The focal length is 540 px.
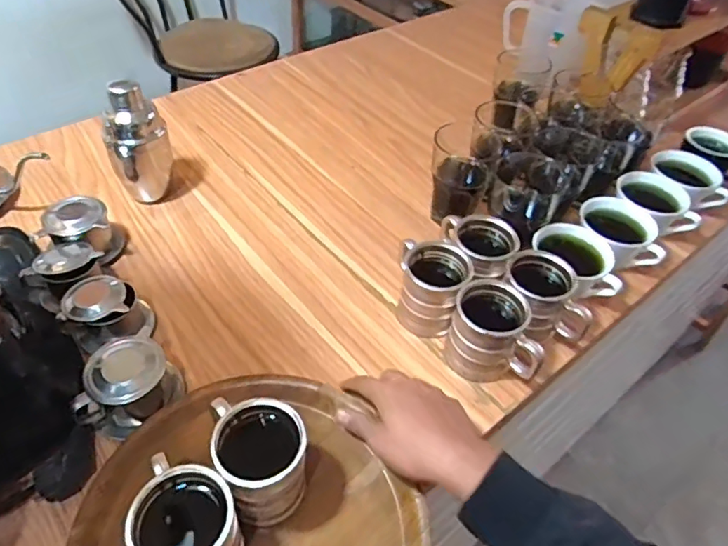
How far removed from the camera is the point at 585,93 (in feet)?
2.816

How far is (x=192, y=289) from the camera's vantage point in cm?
66.2

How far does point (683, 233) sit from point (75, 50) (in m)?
1.690

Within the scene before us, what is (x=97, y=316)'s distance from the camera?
1.859 feet

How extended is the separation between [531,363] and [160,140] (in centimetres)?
54.6

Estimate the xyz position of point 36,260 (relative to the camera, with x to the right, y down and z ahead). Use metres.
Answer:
(-0.374, -0.014, 0.602)

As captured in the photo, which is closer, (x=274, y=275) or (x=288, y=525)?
(x=288, y=525)

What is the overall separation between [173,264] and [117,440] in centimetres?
23.6

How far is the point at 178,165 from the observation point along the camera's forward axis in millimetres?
808

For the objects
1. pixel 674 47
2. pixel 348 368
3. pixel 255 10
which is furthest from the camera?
pixel 255 10

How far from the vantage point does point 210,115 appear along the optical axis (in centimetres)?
92.7

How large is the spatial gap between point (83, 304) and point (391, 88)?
2.272 feet

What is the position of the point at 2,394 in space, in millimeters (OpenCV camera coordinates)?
(-318, 106, 469)

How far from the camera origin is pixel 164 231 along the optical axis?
727 mm

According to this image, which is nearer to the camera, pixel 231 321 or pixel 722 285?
pixel 231 321

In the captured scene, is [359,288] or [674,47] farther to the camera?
[674,47]

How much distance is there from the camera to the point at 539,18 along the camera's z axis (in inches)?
37.72

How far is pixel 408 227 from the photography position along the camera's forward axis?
75.6 cm

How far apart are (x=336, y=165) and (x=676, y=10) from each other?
1.838 ft

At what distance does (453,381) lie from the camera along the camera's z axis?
0.595 m

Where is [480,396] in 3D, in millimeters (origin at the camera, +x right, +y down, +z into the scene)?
(124, 132, 586)

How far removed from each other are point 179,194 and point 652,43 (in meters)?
0.718

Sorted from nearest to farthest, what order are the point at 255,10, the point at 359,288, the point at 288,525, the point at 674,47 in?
the point at 288,525, the point at 359,288, the point at 674,47, the point at 255,10
